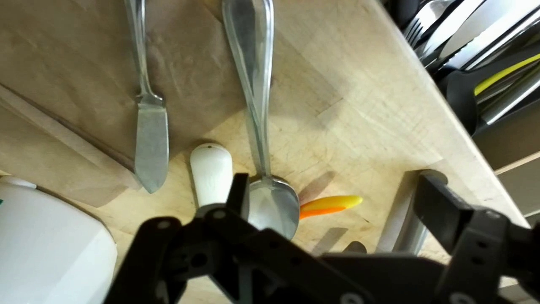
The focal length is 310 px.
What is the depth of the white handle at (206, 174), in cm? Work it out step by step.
Actual size ≈ 3.0 cm
Endpoints: (192, 177), (232, 170)
Size in the image = √((232 - 192)² + (177 - 170)²) = 41 px
Distance from the camera = focal length · actual size / size in the image = 310 · 3.0 / 41 = 22.7 cm
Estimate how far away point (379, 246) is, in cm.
34.8
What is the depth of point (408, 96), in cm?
19.7
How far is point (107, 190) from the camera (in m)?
0.257
